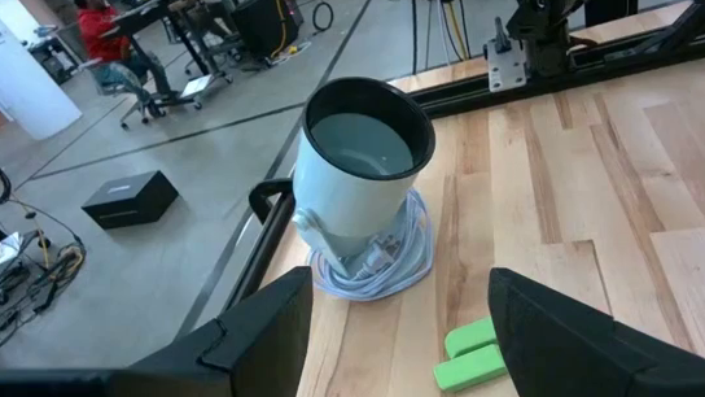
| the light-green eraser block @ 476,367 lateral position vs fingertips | Right: 77 millimeters. |
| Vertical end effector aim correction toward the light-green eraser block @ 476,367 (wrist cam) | Down. |
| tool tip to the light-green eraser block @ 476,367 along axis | 166 millimeters. |
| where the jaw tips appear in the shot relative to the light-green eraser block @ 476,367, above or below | Above. |
